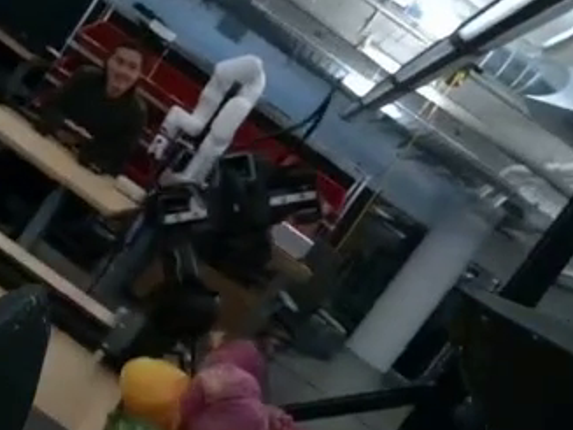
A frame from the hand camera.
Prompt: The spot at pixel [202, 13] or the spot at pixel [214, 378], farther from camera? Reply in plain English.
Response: The spot at pixel [202, 13] is deeper.

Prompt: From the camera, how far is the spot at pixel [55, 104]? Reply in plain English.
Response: Roughly 2.75 m.

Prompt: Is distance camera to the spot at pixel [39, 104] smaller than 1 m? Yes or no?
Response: no

